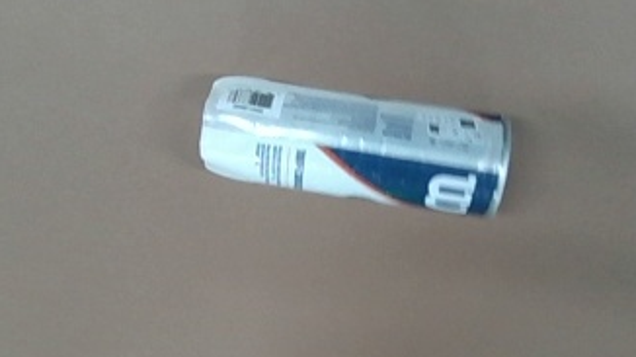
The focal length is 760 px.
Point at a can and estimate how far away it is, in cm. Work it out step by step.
Location: (393, 153)
Edge pixels: (201, 122), (508, 169)
Apparent size = √((508 - 201)² + (169 - 122)²) = 311 px
Physical size ≈ 21.1 cm
Distance = focal length · physical size / apparent size = 760 · 21.1 / 311 = 51.6 cm
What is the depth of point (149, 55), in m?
0.584
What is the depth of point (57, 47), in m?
0.589
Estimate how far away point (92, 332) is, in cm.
65.2
